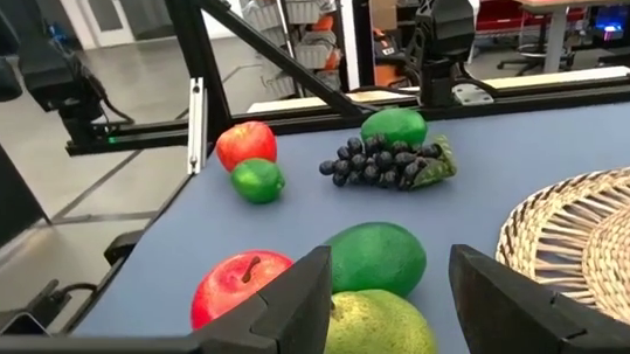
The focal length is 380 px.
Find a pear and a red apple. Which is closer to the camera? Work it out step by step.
Pear: at (381, 346), depth ≈ 18.3 cm
Red apple: at (241, 275), depth ≈ 23.9 cm
Depths: 18.3 < 23.9
Closer to the camera: pear
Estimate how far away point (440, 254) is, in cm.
33.1
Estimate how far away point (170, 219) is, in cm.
43.1
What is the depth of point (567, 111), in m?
0.555
